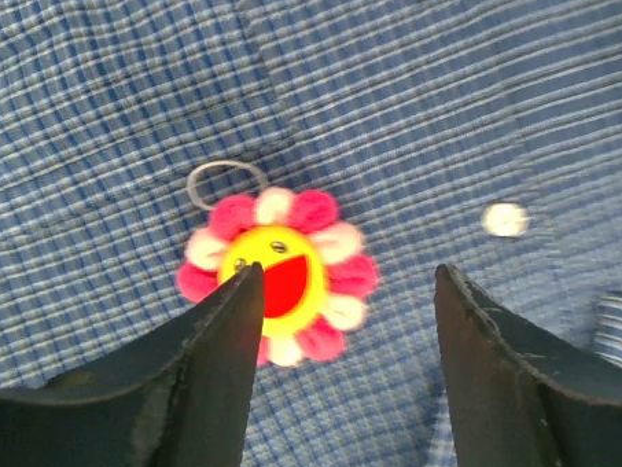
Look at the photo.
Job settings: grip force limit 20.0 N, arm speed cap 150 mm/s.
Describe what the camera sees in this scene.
A plush flower with pink and red petals and a smiling yellow face lies on dark blue checked fabric, with a thin loop at its top. A small pale round item is on the fabric to the right. Two dark gripper fingers reach in from the bottom of the view.
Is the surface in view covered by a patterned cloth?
Yes, it is.
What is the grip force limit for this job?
20.0 N
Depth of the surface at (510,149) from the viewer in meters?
0.182 meters
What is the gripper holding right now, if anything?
The gripper's fingers are open and nothing is held between them.
